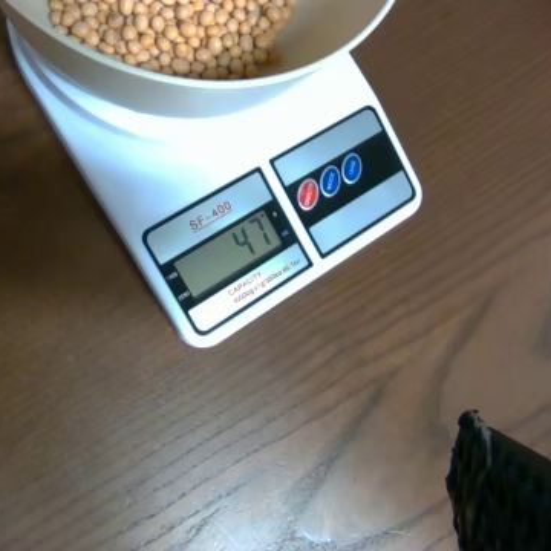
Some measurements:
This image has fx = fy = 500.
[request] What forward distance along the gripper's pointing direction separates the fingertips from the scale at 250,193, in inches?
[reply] 6.3 inches
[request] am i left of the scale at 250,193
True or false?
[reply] true
